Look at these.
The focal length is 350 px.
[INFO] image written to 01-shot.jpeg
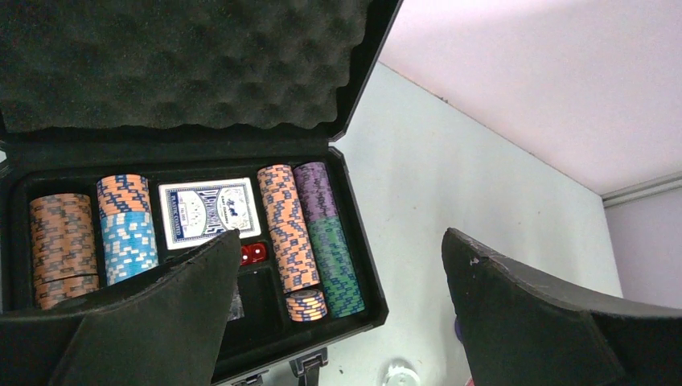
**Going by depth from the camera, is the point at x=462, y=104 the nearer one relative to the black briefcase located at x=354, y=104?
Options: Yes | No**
No

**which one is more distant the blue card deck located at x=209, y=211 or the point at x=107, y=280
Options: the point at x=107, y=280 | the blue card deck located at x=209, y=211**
the blue card deck located at x=209, y=211

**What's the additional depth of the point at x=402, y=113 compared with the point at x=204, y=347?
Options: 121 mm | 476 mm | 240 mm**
476 mm

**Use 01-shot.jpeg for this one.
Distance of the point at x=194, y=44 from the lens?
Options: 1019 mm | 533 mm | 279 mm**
279 mm

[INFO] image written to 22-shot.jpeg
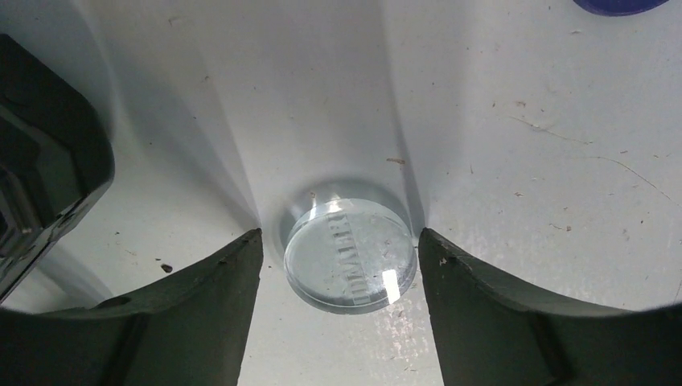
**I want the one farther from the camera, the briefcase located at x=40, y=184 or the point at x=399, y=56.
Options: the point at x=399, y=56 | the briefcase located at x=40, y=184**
the point at x=399, y=56

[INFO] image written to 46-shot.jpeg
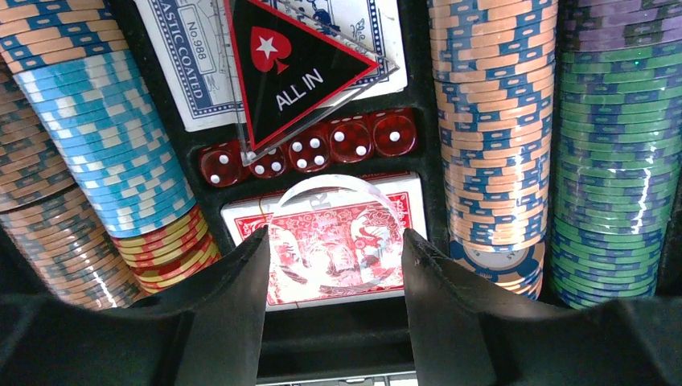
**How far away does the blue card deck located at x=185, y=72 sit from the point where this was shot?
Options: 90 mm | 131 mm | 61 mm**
131 mm

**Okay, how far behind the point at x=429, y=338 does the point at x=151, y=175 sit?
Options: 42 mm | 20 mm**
42 mm

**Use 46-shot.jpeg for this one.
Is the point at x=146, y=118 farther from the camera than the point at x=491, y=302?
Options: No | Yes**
Yes

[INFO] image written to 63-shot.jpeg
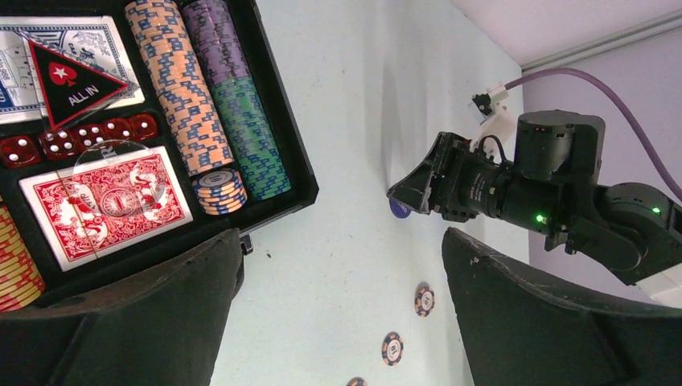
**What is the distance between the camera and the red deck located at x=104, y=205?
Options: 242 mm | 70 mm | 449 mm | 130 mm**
242 mm

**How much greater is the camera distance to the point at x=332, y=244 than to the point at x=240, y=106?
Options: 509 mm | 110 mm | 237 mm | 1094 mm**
110 mm

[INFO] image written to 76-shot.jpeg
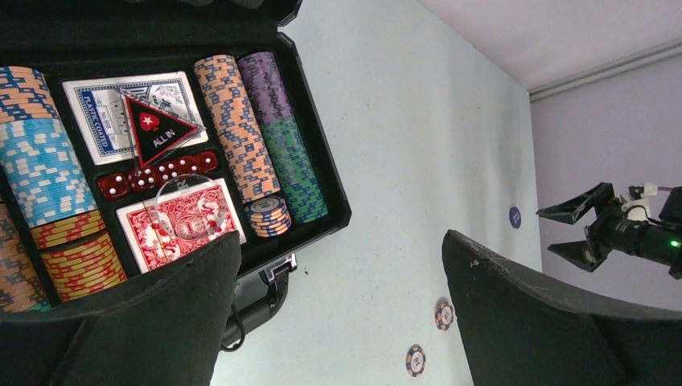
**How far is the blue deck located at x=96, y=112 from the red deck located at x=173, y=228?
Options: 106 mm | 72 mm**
106 mm

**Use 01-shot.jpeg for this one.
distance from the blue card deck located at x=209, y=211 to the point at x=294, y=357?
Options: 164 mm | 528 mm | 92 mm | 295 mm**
164 mm

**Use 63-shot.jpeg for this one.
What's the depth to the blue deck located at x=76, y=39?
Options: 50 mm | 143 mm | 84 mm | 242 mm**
242 mm

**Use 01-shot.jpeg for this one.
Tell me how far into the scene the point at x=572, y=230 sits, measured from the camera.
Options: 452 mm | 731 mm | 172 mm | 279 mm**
731 mm

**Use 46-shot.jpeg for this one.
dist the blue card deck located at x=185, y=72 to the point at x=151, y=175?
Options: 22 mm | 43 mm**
43 mm

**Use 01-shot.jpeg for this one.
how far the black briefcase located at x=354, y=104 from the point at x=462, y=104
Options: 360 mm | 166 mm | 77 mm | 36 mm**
360 mm

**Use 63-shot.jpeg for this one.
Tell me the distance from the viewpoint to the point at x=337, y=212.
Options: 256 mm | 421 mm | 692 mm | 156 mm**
421 mm

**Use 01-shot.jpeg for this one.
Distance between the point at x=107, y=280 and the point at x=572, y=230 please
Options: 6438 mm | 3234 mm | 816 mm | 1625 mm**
816 mm

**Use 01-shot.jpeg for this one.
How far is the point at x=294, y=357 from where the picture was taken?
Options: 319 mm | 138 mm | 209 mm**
319 mm

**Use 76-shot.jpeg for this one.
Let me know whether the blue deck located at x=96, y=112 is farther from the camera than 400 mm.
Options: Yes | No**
No

